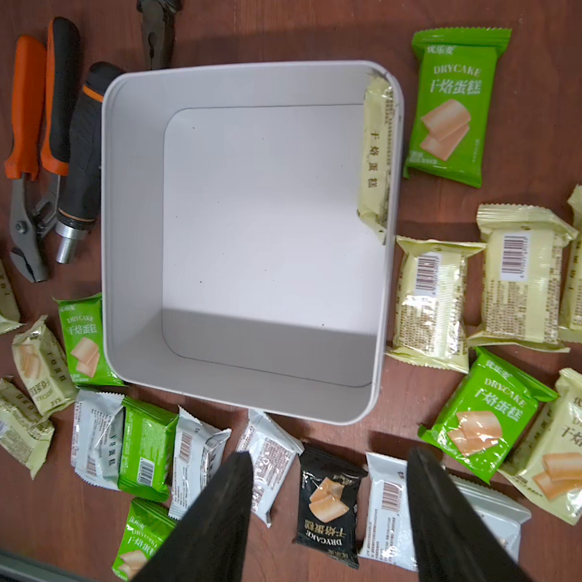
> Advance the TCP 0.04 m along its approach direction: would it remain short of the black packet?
Yes
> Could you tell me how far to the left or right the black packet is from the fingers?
Left by 0.007 m
